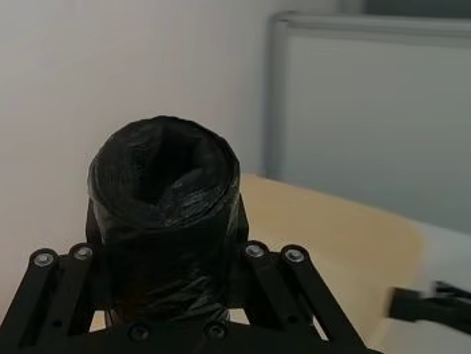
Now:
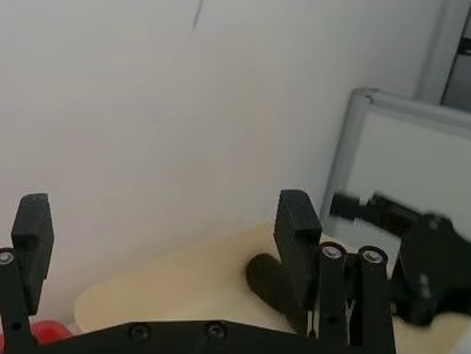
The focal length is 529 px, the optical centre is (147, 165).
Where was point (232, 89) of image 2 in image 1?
[134, 46]
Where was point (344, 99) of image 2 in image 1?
[264, 28]
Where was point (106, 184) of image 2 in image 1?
[14, 181]
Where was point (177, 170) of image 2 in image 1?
[94, 146]
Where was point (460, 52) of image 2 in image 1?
out of view
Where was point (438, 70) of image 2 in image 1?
out of view
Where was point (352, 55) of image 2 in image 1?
out of view
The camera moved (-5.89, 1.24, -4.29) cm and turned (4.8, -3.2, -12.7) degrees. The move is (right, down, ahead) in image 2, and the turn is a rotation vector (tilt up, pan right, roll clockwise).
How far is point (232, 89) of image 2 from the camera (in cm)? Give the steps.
Same point in image 1: (134, 46)
Lens distortion: small
With the camera's turn undone = (134, 46) rotated by (-4.8, 3.2, 12.7) degrees = (185, 95)
Parallax in x = 185 − 232 = -47 px
Pixels from centre = 185 − 147 = 38 px
Depth = (focal length × move right − pixels from centre × move ahead) ÷ parallax = (529 × (-5.89) − 38 × (-4.29)) ÷ (-47) = (-3115.81 − (-163.02)) ÷ (-47) = -2952.79 ÷ (-47) = 62.8 cm
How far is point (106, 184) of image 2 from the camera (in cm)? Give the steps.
Same point in image 1: (14, 181)
Lens distortion: small
With the camera's turn undone = (14, 181) rotated by (-4.8, 3.2, 12.7) degrees = (39, 199)
Parallax in x = 39 − 106 = -67 px
Pixels from centre = 39 − 147 = -108 px
Depth = (focal length × move right − pixels from centre × move ahead) ÷ parallax = (529 × (-5.89) − (-108) × (-4.29)) ÷ (-67) = (-3115.81 − 463.32) ÷ (-67) = -3579.13 ÷ (-67) = 53.4 cm
